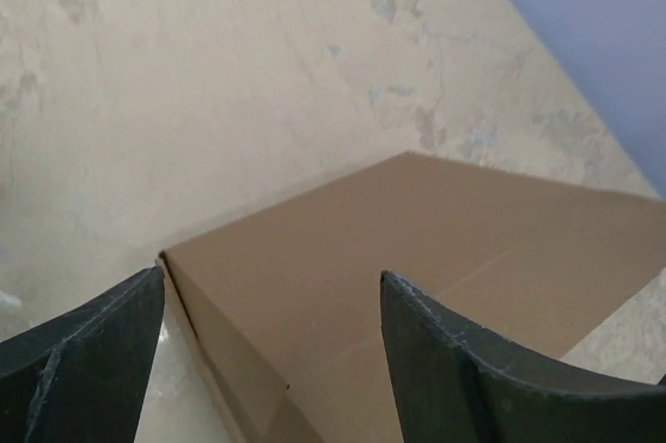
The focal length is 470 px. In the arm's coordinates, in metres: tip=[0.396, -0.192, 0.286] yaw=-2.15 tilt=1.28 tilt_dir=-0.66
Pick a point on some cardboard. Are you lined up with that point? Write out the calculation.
Cardboard: pixel (273, 307)
Spot straight below the gripper: (190, 358)
Error right in the image ~ 0.031 m
Error up in the image ~ 0.016 m
Image right, in the arm's axes = (cos(yaw), sin(yaw)) = (cos(-2.15), sin(-2.15)) = (-0.547, -0.837)
Image up, in the arm's axes = (-sin(yaw), cos(yaw)) = (0.837, -0.547)
Move = error right * image right + error up * image up = 0.031 * (-0.547, -0.837) + 0.016 * (0.837, -0.547) = (-0.004, -0.035) m
Goal = tip + move = (0.396, -0.192) + (-0.004, -0.035) = (0.392, -0.227) m
Length of the move = sqrt((-0.004)**2 + (-0.035)**2) = 0.035 m
Lined up (within 0.02 m)? 0.035 >= 0.02, so no
